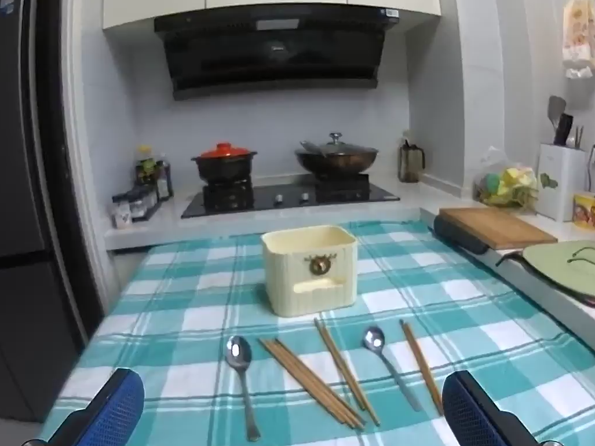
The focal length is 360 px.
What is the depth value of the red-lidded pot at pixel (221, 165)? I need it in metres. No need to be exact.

1.20 metres.

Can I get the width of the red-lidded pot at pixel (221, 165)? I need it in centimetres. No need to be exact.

20 centimetres.

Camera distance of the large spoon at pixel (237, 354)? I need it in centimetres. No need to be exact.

51 centimetres.

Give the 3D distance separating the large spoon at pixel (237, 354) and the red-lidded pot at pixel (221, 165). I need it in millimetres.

856 millimetres.

